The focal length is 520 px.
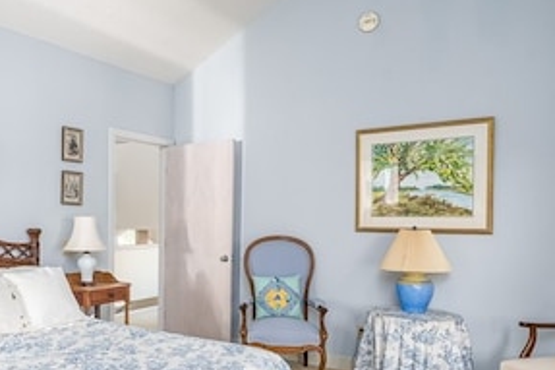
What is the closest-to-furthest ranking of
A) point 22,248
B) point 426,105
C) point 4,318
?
point 4,318, point 22,248, point 426,105

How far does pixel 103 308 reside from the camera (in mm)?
4338

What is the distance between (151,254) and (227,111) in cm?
306

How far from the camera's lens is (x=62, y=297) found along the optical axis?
300 cm

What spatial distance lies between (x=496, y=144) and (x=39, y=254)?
3.43 m

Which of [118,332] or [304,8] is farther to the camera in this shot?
[304,8]

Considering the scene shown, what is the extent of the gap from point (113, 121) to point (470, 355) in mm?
3328

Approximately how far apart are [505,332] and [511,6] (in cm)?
228

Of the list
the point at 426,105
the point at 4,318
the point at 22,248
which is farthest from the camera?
the point at 426,105

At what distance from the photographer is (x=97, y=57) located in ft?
14.3

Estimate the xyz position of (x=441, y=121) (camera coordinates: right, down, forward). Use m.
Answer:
(1.15, -0.45, 4.37)

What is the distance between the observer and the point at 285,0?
493 centimetres

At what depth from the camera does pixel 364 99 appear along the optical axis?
15.2ft

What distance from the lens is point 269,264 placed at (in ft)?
15.4

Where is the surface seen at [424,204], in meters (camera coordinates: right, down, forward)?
(1.05, 0.17, 4.37)

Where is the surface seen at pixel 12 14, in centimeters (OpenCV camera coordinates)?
(-187, -121, 348)

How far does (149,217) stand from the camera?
8351 mm

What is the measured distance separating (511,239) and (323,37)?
7.05 ft

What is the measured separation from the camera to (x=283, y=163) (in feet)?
16.0

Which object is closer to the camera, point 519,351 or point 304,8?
point 519,351

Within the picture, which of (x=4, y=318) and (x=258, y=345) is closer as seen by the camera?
(x=4, y=318)

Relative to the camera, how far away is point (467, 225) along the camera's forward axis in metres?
4.25

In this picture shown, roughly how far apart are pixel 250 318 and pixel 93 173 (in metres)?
1.91
